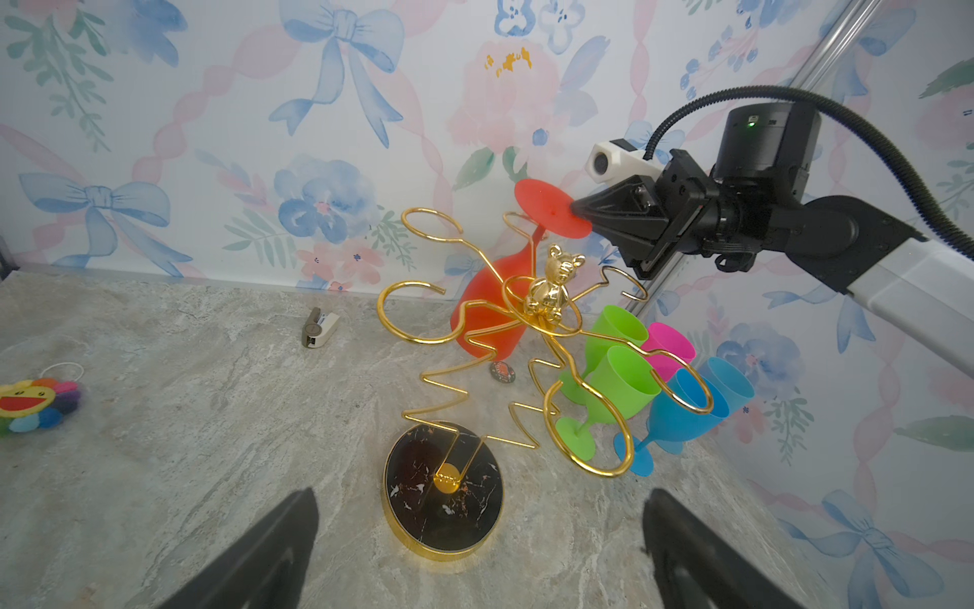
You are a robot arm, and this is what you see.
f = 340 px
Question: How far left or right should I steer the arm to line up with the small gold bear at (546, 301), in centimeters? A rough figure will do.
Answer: 5 cm to the right

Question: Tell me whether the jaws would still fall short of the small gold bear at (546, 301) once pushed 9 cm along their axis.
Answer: yes

